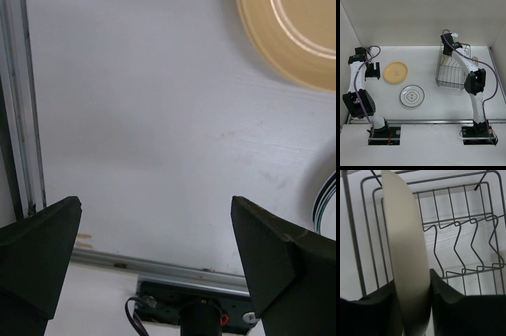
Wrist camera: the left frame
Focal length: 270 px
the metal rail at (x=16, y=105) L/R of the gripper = left
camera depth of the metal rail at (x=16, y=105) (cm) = 33.2
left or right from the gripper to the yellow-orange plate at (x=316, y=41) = right
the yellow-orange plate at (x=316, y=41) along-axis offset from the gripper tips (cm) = 14.7
